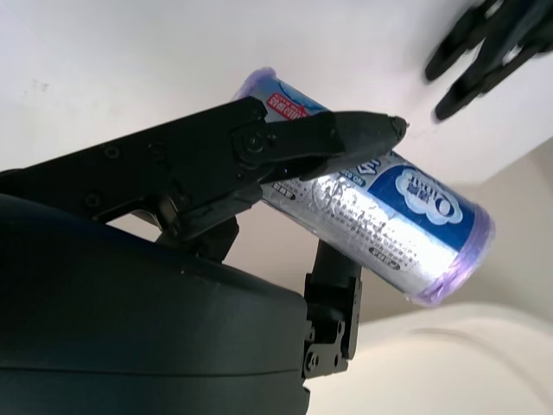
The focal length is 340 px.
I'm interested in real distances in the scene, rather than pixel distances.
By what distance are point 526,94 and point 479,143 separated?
129 mm

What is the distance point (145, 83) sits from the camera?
0.342 meters

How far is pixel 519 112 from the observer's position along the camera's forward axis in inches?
21.93

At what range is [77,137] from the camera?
0.383 metres

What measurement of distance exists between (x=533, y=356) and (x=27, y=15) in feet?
3.261

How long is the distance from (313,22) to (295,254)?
0.477m

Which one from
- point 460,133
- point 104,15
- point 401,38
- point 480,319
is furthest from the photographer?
point 480,319

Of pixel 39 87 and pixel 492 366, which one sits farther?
pixel 492 366

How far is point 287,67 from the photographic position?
365mm

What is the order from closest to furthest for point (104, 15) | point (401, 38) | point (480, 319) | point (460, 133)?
point (104, 15)
point (401, 38)
point (460, 133)
point (480, 319)

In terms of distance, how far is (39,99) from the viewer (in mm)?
328

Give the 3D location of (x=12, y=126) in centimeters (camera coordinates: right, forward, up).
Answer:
(-28.0, 34.8, 8.5)

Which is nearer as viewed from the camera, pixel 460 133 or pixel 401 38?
pixel 401 38

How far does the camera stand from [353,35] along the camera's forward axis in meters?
0.346

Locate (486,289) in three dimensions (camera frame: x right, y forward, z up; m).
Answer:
(0.454, 0.756, -0.181)

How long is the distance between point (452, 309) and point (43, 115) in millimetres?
758

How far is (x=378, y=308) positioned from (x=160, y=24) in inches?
25.01

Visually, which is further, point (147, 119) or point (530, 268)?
point (530, 268)

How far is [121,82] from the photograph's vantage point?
0.333m

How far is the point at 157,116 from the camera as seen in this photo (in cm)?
38.6

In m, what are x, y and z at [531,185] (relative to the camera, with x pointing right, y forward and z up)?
(0.634, 0.859, 0.059)

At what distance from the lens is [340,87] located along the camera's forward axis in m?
0.411

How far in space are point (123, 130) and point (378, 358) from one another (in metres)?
0.654
